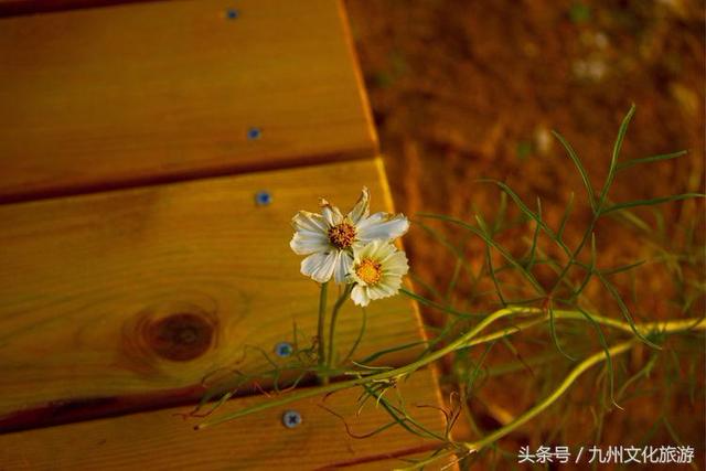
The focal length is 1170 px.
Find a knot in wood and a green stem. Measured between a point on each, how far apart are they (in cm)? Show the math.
Knot in wood: pixel (180, 336), depth ≈ 61.5 cm
Green stem: pixel (364, 379), depth ≈ 50.4 cm
Gap in the image plane ≈ 9.6 cm
Depth gap = 61.5 - 50.4 = 11.1 cm
Distance = √(gap in the image plane² + depth gap²) = √(9.6² + 11.1²) = 14.7 cm
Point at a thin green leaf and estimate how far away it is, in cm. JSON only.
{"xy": [614, 158], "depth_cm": 54.6}
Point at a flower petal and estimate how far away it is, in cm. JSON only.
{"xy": [382, 227], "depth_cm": 50.4}
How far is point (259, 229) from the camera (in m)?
0.651
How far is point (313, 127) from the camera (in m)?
0.692
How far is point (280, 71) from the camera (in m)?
0.716
